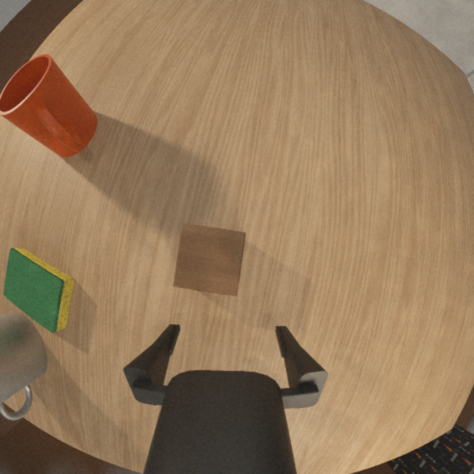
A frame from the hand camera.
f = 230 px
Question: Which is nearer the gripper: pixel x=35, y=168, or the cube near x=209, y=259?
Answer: The cube near x=209, y=259

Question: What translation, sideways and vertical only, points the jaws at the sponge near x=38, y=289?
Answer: Left: 197 mm, then up: 13 mm

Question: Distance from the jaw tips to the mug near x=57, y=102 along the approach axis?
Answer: Roughly 19 mm

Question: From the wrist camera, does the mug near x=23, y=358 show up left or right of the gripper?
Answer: Left

